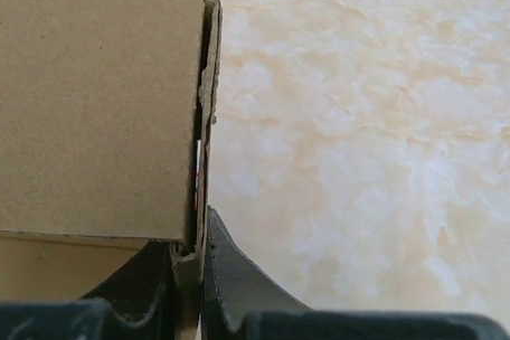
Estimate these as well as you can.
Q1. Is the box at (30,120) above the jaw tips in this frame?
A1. yes

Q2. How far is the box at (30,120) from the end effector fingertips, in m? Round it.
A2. 0.08

